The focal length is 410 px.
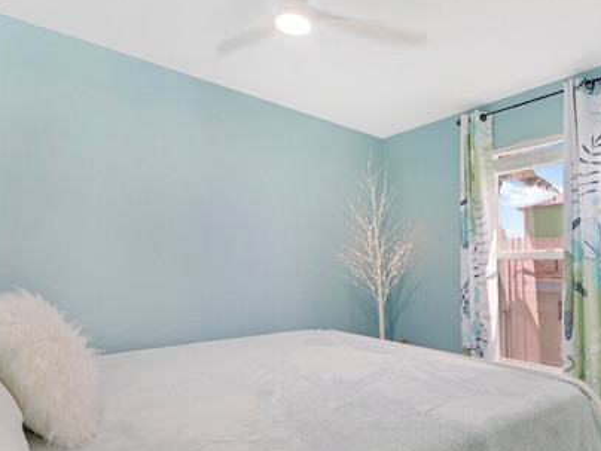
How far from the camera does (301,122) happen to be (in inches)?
139

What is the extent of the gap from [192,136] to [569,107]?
2533 mm

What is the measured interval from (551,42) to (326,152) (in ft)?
6.31

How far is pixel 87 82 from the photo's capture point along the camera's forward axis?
276cm

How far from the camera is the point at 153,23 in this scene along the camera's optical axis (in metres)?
2.56

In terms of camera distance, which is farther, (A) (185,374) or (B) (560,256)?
(B) (560,256)

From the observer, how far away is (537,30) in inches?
82.6

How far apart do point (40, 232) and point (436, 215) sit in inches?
108

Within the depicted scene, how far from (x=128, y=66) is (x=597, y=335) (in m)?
3.36

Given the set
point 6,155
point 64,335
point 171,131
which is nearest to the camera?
point 64,335

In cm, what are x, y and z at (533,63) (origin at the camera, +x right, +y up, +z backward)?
(147, 103, -240)

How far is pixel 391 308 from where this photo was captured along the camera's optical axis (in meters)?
3.74

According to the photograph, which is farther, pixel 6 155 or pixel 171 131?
pixel 171 131

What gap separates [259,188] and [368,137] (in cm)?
127

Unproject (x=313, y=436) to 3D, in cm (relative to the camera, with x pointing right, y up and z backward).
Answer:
(4, -56, -108)

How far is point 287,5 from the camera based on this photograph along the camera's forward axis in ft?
6.21

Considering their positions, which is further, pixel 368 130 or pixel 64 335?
pixel 368 130

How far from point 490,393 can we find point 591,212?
162 centimetres

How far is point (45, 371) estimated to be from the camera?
1.17 meters

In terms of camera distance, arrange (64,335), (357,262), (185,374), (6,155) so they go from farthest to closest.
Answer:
(357,262) → (6,155) → (185,374) → (64,335)

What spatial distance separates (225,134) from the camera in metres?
3.17

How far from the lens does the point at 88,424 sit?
118 cm

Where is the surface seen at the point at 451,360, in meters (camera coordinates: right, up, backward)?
(0.67, -0.60, -1.71)
